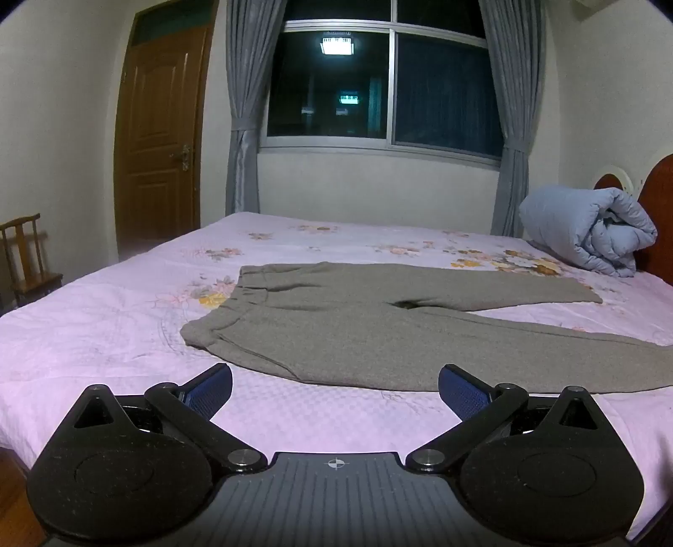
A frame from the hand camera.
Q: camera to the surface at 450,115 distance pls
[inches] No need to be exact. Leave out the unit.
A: 68
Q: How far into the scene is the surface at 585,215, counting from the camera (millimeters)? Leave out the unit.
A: 841
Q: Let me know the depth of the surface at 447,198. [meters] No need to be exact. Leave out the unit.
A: 1.86
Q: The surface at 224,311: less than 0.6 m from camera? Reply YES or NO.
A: YES.
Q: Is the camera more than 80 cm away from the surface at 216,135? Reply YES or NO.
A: YES.
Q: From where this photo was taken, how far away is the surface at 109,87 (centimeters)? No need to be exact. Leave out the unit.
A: 159
